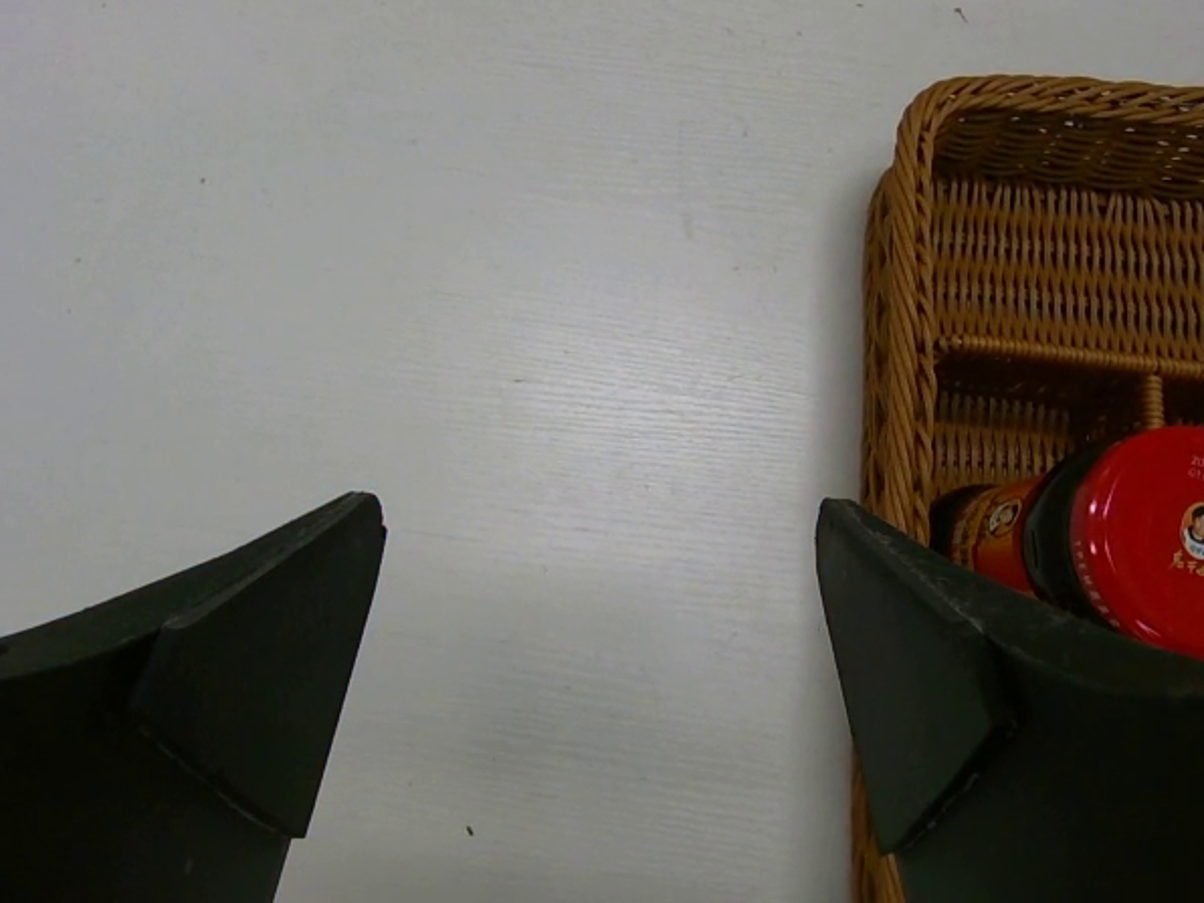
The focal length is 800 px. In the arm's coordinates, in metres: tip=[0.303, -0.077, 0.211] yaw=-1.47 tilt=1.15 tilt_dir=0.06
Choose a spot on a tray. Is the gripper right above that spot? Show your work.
Tray: at (897, 277)
Going straight down, the gripper lands at: (573, 586)
Offset right in the picture: about 0.128 m
Offset up in the picture: about 0.120 m
Picture right, in the arm's axes = (cos(yaw), sin(yaw)) = (cos(-1.47), sin(-1.47)) = (0.101, -0.995)
Picture up, in the arm's axes = (-sin(yaw), cos(yaw)) = (0.995, 0.101)
Move = offset right * picture right + offset up * picture up = 0.128 * (0.101, -0.995) + 0.120 * (0.995, 0.101) = (0.132, -0.115) m
New position = tip + move = (0.303, -0.077) + (0.132, -0.115) = (0.435, -0.192) m
Distance to move = sqrt(0.132^2 + (-0.115)^2) = 0.175 m
Lined up (within 0.02 m)? 0.175 >= 0.02, so no
